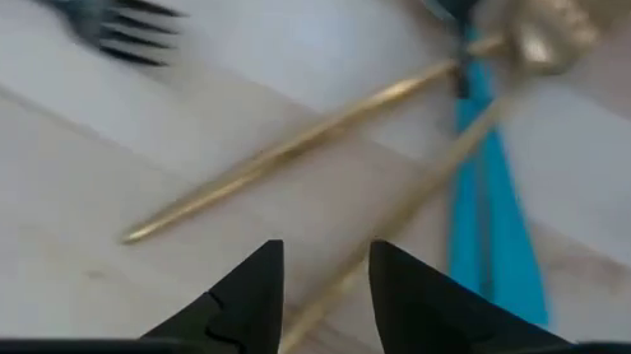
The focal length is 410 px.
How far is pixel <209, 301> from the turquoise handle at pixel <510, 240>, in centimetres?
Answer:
12 centimeters
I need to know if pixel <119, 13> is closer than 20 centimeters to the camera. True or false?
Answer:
true
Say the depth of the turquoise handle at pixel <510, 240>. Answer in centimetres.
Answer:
15 centimeters
